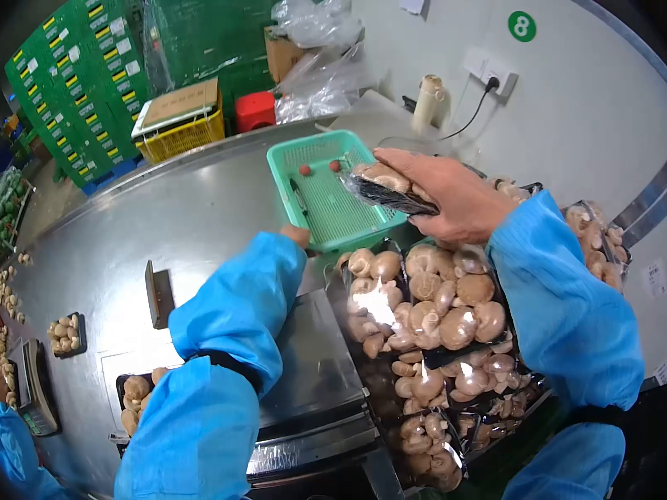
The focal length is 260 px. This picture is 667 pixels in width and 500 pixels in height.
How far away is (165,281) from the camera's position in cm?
54.9

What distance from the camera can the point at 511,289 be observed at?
8.29 inches

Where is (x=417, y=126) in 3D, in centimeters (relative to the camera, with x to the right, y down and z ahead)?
(30.2, -43.6, 79.8)

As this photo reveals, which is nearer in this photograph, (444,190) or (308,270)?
(444,190)

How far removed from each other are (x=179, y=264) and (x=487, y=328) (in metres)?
0.681

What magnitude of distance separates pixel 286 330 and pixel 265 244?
0.158m

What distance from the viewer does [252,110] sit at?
4.649 ft

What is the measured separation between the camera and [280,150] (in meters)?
0.659

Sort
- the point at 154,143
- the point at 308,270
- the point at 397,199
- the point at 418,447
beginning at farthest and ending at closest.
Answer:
the point at 154,143
the point at 308,270
the point at 418,447
the point at 397,199

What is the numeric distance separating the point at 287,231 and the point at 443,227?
305 mm

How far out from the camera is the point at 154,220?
607mm

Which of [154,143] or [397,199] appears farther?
[154,143]

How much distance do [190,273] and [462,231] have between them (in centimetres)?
62.2

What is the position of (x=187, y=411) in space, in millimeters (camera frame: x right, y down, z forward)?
(-106, 120, 138)

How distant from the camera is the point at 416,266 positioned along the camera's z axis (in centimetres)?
36.0

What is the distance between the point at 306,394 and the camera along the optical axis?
366 mm

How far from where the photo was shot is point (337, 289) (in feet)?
1.726

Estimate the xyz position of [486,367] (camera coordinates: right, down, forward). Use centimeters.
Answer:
(21.6, 16.4, 28.4)

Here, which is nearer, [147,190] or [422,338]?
[422,338]

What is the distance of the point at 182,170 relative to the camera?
0.678m

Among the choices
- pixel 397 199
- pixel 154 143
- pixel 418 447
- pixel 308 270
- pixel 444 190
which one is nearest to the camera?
pixel 444 190

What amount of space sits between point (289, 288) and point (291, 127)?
641mm

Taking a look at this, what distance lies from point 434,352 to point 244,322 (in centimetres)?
24.8
